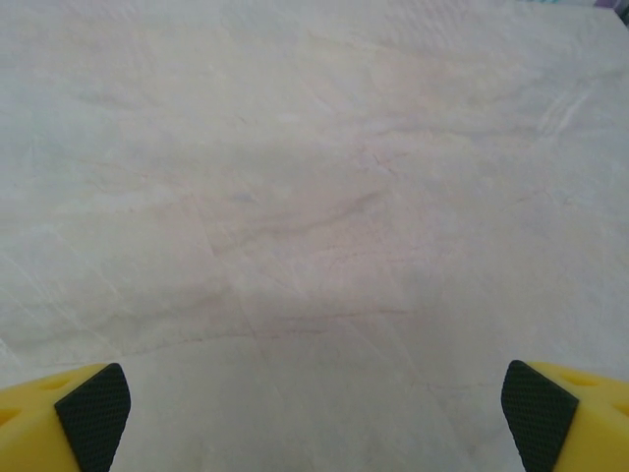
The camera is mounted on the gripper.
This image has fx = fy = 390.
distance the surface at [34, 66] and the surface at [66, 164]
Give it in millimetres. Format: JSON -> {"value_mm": 95}
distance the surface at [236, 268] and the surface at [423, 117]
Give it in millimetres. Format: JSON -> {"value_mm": 160}
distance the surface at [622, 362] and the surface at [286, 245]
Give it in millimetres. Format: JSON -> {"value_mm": 163}
